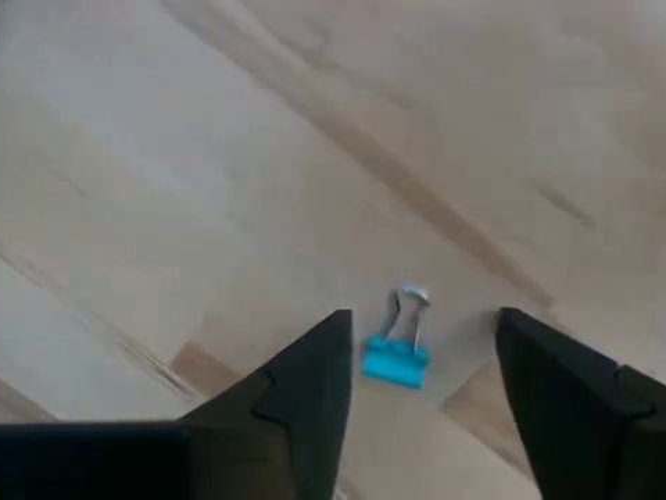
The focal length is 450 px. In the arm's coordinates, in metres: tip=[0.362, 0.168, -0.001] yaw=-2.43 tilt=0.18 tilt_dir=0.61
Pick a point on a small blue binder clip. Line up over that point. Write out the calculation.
Small blue binder clip: pixel (397, 356)
Where the gripper would land: (435, 316)
Gap right in the picture ≈ -0.009 m
Gap up in the picture ≈ -0.011 m
Picture right, in the arm's axes = (cos(yaw), sin(yaw)) = (cos(-2.43), sin(-2.43)) = (-0.757, -0.653)
Picture up, in the arm's axes = (-sin(yaw), cos(yaw)) = (0.653, -0.757)
Move = gap right × picture right + gap up × picture up = -0.009 × (-0.757, -0.653) + (-0.011) × (0.653, -0.757) = (0.000, 0.014) m
Goal = tip + move = (0.362, 0.168) + (0.000, 0.014) = (0.362, 0.182) m
Distance to move = √(0.000² + 0.014²) = 0.014 m
Lined up before the move (within 0.02 m)? 0.014 < 0.02, so yes
